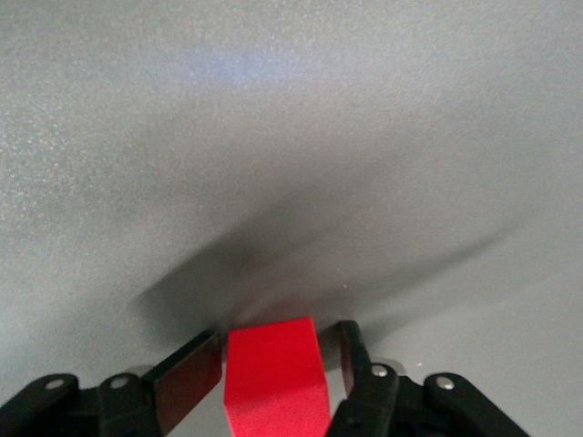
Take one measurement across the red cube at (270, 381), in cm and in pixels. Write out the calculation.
Actual span ≈ 3.5 cm
Endpoints: (224, 386), (325, 376)
Span in pixels = √((325 − 224)² + (386 − 376)²) = 101 px
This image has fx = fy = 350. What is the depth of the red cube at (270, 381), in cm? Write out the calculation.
Distance = focal length × actual span ÷ span in pixels = 350 × 3.5 ÷ 101 = 12.1 cm
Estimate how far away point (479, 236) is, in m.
0.14
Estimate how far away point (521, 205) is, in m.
0.14
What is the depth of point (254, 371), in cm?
12.4
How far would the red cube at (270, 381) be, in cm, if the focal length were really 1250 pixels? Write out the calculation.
Distance = focal length × actual span ÷ span in pixels = 1250 × 3.5 ÷ 101 = 43.3 cm
